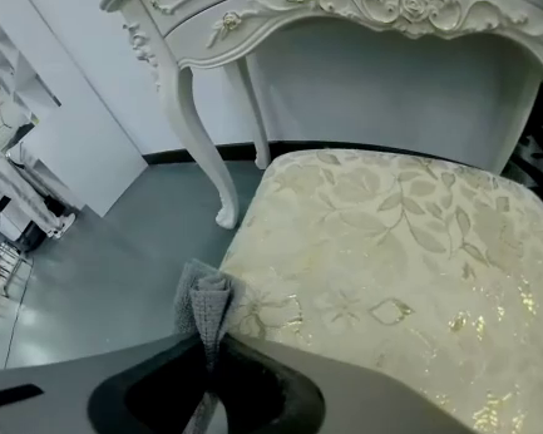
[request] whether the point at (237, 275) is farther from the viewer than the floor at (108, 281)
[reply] No.
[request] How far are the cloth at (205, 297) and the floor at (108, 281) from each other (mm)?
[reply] Looks like 1019 mm.
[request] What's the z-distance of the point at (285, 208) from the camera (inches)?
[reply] Estimated at 6.3 in.
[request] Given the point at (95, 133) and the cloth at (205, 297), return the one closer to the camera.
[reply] The cloth at (205, 297), it seems.
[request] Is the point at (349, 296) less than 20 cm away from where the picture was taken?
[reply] Yes.
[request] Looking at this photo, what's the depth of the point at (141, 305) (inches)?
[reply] 23.6 in from the camera.
